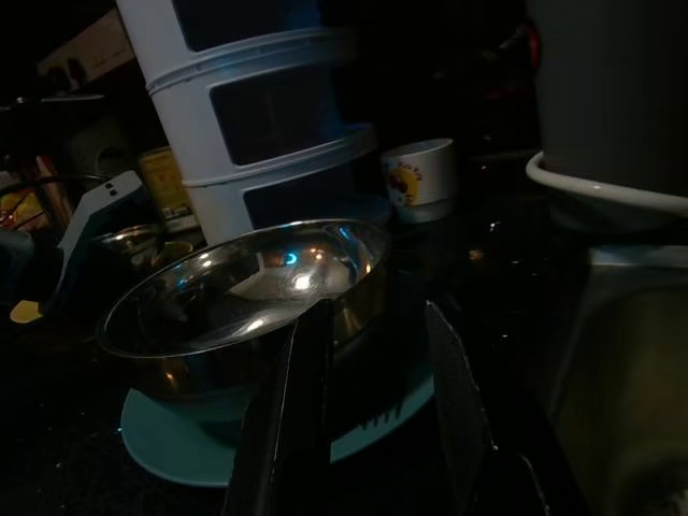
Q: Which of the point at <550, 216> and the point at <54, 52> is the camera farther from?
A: the point at <54, 52>
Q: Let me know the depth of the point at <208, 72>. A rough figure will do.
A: 407 millimetres
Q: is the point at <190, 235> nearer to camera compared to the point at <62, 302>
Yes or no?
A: no
